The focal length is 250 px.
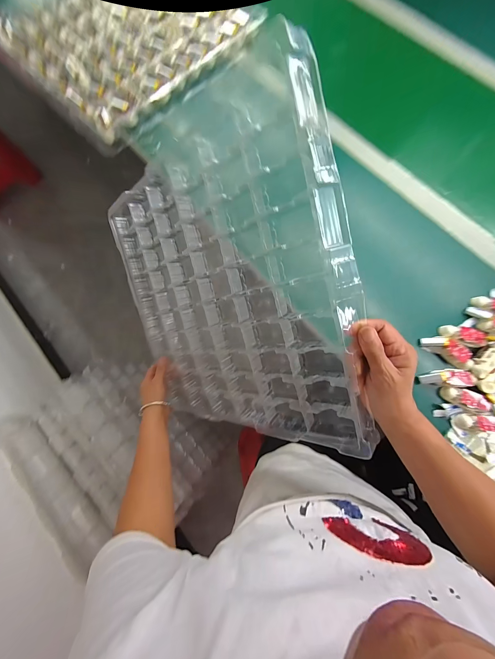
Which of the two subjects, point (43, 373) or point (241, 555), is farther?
point (43, 373)

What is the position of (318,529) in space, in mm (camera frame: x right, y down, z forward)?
(70, 198, 248)

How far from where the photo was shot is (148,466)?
42.0cm

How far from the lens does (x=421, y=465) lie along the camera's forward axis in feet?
0.963

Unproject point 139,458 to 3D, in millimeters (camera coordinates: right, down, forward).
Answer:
(-184, 220, 426)

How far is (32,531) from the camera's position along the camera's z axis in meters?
0.625

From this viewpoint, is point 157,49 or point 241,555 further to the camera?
point 157,49

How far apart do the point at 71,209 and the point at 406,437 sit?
5.867ft

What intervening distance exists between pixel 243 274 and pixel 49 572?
2.920 feet

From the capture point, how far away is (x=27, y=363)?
943mm

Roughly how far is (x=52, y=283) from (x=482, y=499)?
1.584 m

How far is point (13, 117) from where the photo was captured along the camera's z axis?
1374 millimetres

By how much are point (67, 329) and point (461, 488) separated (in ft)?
4.626

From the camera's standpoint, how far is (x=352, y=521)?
0.260 m

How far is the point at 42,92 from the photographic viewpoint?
0.517 meters

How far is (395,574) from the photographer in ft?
0.678

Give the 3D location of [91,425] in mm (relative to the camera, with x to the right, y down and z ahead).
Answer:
(-403, 247, 645)

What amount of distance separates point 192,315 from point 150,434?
0.231m

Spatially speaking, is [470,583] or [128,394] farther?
[128,394]

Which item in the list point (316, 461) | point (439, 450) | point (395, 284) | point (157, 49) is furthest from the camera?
point (395, 284)

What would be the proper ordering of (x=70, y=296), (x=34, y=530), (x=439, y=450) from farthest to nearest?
(x=70, y=296), (x=34, y=530), (x=439, y=450)

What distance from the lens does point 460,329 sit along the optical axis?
0.383m

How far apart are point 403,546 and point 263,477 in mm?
251
